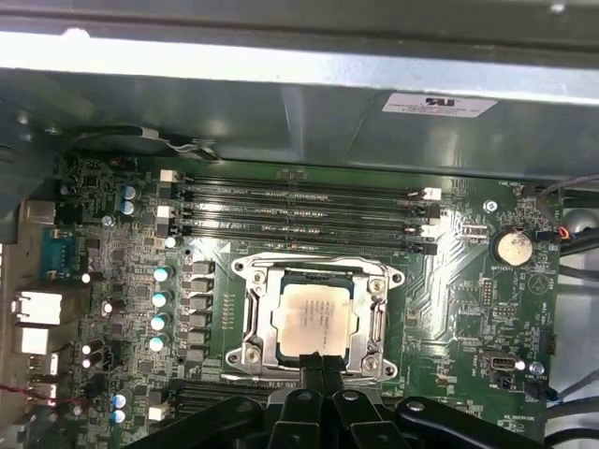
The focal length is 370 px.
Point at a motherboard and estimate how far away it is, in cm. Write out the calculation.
Position in the image: (221, 270)
Edges: (89, 301), (553, 314)
Size in the image = sqrt((553 - 89)^2 + (314 - 301)^2) = 464 px
Actual size: about 28.5 cm
Distance = focal length * actual size / size in the image = 370 * 28.5 / 464 = 22.7 cm
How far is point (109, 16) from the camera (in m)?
0.076
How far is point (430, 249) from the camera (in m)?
0.209
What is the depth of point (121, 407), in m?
0.222
